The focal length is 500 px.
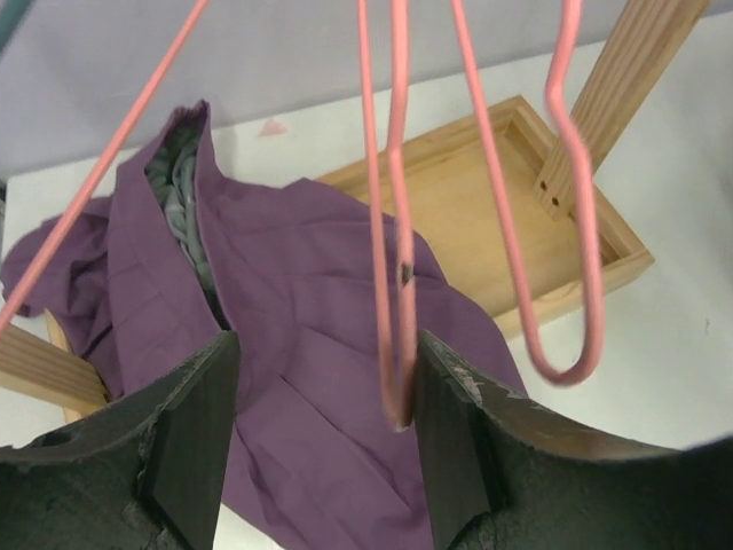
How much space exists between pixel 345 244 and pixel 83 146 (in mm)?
378

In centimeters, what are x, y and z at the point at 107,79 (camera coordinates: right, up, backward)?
(-29.2, 22.0, -53.3)

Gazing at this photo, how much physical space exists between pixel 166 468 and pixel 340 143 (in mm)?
568

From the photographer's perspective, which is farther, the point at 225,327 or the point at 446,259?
the point at 446,259

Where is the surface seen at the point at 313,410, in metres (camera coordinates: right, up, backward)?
(-0.047, -0.117, -0.423)

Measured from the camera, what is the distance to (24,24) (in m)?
0.457

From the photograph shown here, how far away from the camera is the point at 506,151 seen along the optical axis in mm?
595

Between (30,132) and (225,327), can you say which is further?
(30,132)

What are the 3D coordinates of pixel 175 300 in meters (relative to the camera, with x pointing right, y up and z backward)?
(-0.172, -0.023, -0.434)

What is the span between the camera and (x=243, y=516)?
1.328 feet

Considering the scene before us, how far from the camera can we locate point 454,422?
0.311 ft

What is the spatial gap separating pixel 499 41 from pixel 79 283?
1.878 ft

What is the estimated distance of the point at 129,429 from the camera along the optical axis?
7.3 cm

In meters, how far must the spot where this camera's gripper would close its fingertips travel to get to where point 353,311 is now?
0.322

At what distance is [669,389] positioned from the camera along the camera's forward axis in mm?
488

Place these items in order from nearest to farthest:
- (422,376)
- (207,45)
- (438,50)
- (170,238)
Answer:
(422,376) → (170,238) → (207,45) → (438,50)

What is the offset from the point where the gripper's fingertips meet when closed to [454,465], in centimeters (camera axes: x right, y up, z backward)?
(3.0, -1.7, 5.3)

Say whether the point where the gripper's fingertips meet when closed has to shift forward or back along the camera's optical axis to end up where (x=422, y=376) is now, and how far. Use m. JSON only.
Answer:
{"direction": "back", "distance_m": 0.025}

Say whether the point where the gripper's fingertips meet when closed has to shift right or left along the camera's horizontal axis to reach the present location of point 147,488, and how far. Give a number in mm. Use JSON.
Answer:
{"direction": "left", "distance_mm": 19}

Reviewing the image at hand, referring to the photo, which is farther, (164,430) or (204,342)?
(204,342)

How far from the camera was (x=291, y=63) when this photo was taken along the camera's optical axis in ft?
1.902

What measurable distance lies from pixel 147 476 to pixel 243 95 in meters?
0.598

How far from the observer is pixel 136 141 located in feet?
2.018

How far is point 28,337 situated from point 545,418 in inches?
16.11

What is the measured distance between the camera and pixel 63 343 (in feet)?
1.512

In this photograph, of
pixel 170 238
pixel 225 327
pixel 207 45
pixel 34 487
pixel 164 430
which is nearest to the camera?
pixel 34 487

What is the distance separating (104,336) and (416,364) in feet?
1.408
